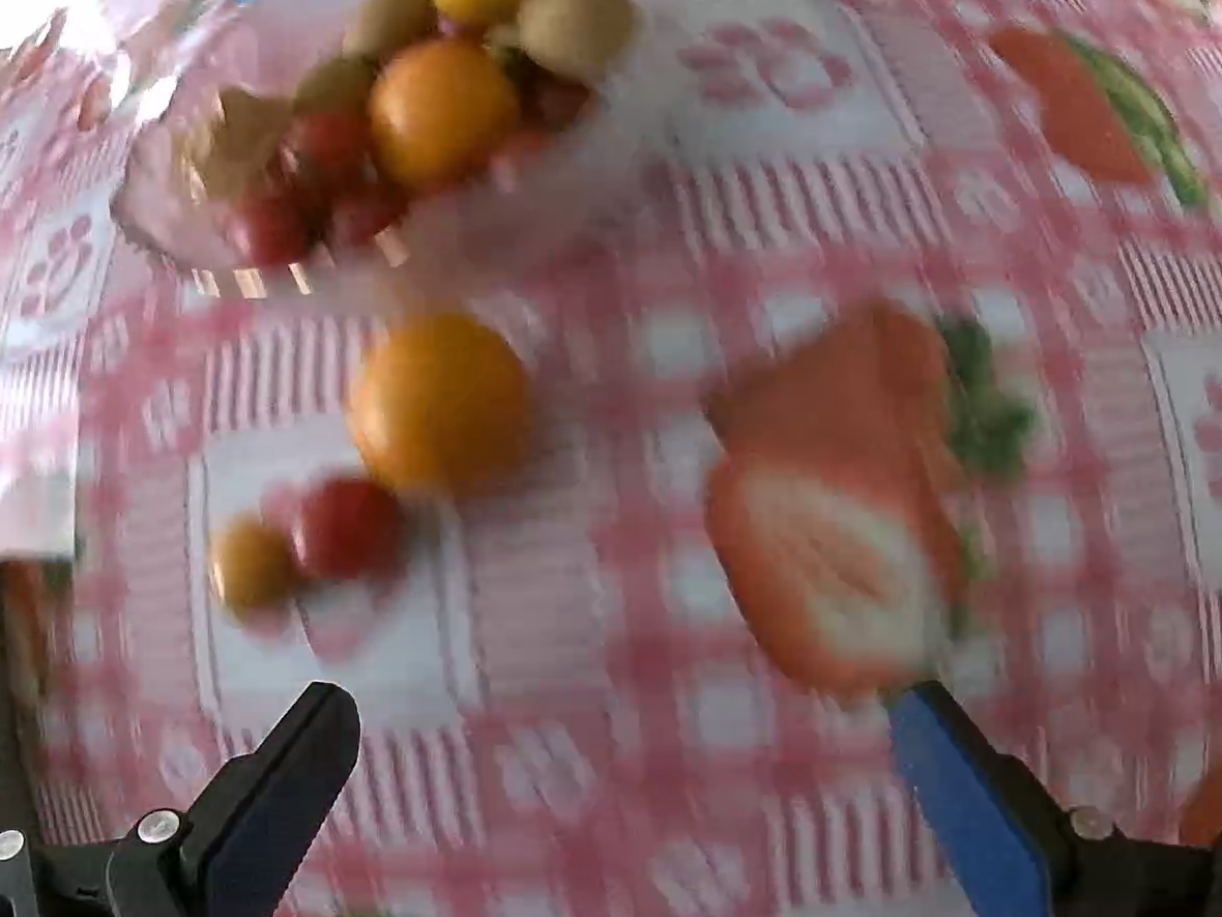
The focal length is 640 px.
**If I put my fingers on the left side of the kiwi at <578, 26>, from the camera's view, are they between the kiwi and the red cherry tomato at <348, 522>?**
Yes.

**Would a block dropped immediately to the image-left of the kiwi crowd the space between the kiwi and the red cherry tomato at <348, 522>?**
Yes.

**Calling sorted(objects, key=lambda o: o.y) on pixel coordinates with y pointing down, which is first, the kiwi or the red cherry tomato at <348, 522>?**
The kiwi.

